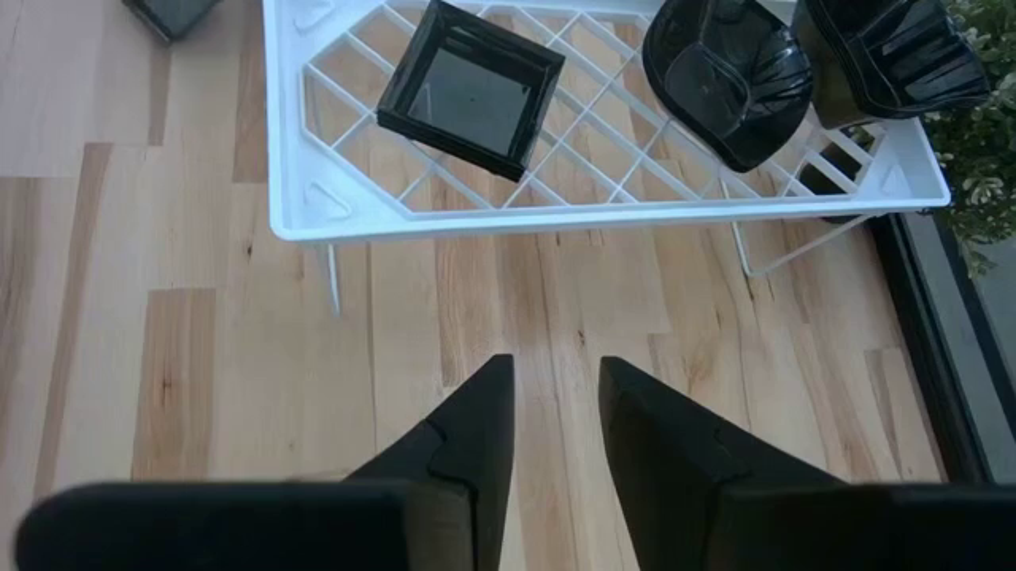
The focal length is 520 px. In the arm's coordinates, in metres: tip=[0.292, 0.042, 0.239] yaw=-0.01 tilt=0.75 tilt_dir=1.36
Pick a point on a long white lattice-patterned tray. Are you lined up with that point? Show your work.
Long white lattice-patterned tray: pixel (337, 197)
Spot straight below the gripper: (459, 452)
Gap right in the picture ≈ -0.067 m
Gap up in the picture ≈ 0.088 m
Picture right, in the arm's axes = (cos(yaw), sin(yaw)) = (cos(-0.01), sin(-0.01)) = (1.000, -0.010)
Picture up, in the arm's axes = (-sin(yaw), cos(yaw)) = (0.010, 1.000)
Move = gap right × picture right + gap up × picture up = -0.067 × (1.000, -0.010) + 0.088 × (0.010, 1.000) = (-0.066, 0.089) m
New position = tip + move = (0.292, 0.042) + (-0.066, 0.089) = (0.226, 0.131) m
Distance to move = √((-0.066)² + 0.089²) = 0.111 m
Lined up (within 0.02 m)? 0.111 ≥ 0.02, so no
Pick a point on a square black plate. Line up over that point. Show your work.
Square black plate: pixel (473, 80)
Spot straight below the gripper: (459, 452)
Gap right in the picture ≈ -0.015 m, after correcting for the viewing angle (in raw pixels, the point is right of the landing spot)
Gap up in the picture ≈ 0.139 m
Picture right, in the arm's axes = (cos(yaw), sin(yaw)) = (cos(-0.01), sin(-0.01)) = (1.000, -0.010)
Picture up, in the arm's axes = (-sin(yaw), cos(yaw)) = (0.010, 1.000)
Move = gap right × picture right + gap up × picture up = -0.015 × (1.000, -0.010) + 0.139 × (0.010, 1.000) = (-0.014, 0.139) m
New position = tip + move = (0.292, 0.042) + (-0.014, 0.139) = (0.278, 0.181) m
Distance to move = √((-0.014)² + 0.139²) = 0.140 m
Lined up already (within 0.02 m)? 0.140 ≥ 0.02, so no
